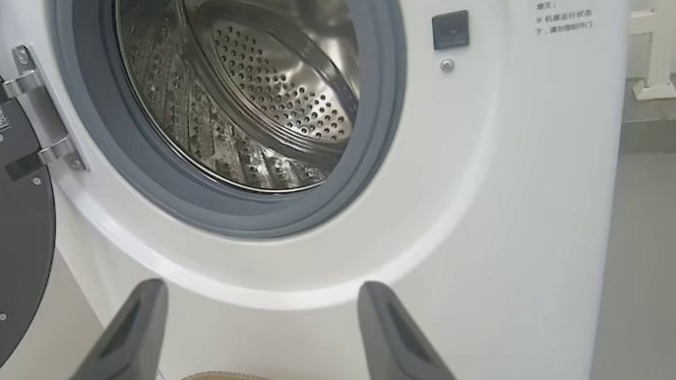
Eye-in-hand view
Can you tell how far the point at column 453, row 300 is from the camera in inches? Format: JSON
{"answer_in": 16.0}
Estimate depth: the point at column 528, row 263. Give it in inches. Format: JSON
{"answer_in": 14.5}
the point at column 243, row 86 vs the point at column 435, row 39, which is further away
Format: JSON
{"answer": "point at column 243, row 86"}
